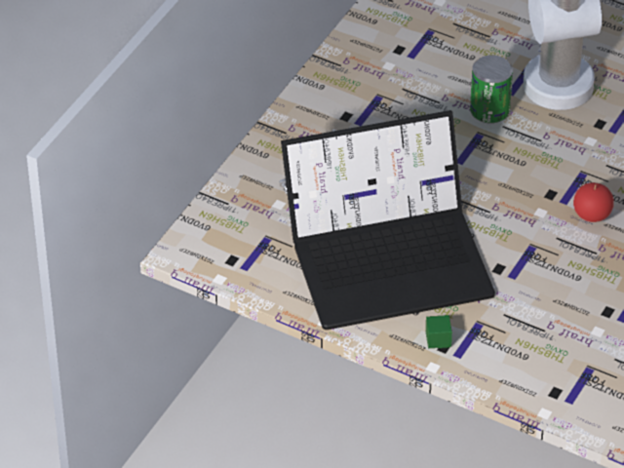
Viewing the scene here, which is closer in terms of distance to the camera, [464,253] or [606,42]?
[464,253]

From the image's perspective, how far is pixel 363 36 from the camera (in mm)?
5155

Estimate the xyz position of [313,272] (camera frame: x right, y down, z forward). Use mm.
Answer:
(3, 67, 4712)

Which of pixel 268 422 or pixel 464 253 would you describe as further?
pixel 268 422

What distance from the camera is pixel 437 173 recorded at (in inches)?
188.16

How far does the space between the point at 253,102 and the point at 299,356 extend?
0.601 meters

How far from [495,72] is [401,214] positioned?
13.44 inches

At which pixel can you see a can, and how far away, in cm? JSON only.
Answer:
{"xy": [490, 89], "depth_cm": 492.2}

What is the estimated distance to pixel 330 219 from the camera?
476.2 centimetres

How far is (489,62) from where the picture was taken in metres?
4.941

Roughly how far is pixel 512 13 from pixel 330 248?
0.728 m

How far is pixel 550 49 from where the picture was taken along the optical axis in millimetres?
4947

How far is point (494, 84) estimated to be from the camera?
4.913 m

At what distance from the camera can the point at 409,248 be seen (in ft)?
15.590

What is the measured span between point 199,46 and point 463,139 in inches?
21.74

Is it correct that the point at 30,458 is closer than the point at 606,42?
No

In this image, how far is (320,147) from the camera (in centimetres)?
471.5

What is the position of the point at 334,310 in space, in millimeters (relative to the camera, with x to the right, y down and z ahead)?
(39, 132, 4650)
